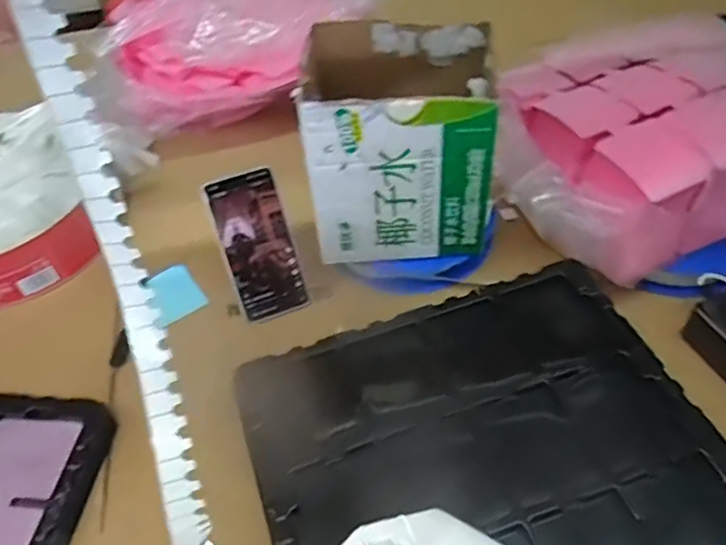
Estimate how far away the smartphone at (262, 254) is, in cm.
68.1
